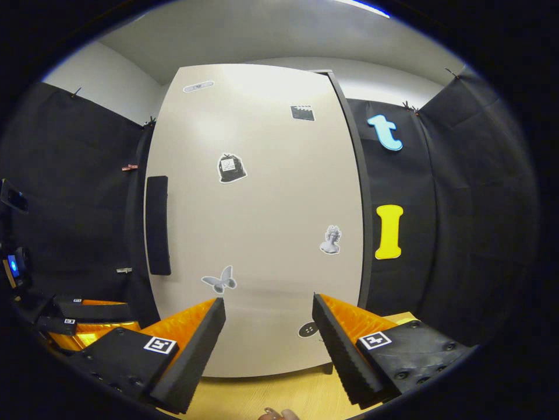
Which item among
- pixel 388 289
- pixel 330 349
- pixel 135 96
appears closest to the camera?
pixel 330 349

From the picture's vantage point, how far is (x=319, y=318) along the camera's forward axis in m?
0.119

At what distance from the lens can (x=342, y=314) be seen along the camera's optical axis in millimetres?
105

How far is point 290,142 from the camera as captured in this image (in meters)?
0.305

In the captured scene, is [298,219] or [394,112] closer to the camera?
[298,219]

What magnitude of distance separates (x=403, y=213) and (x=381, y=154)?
333 mm

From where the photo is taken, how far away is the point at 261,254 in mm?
292

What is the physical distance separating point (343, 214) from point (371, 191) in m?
0.598

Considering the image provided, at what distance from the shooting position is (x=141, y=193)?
862mm

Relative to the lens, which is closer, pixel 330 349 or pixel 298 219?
pixel 330 349

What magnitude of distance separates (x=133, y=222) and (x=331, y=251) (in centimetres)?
107.9

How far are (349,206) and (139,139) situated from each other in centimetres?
139.3

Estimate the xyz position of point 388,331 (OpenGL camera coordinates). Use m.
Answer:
(0.061, -0.072, -0.066)

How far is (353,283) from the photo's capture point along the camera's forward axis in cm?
27.7

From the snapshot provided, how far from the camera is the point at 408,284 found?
0.707 meters

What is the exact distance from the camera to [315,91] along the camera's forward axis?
309mm

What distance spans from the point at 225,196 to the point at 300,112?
0.227 meters

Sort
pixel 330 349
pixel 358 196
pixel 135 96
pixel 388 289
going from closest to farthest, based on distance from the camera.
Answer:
pixel 330 349, pixel 358 196, pixel 388 289, pixel 135 96

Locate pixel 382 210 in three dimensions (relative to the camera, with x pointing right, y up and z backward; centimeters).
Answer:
(47.8, 0.1, -76.6)

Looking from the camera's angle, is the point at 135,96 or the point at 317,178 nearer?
the point at 317,178

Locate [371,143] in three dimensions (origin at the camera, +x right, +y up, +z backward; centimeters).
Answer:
(46.5, 37.1, -79.3)

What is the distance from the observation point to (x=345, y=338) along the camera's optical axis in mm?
75

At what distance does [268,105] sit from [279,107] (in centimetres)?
2.2
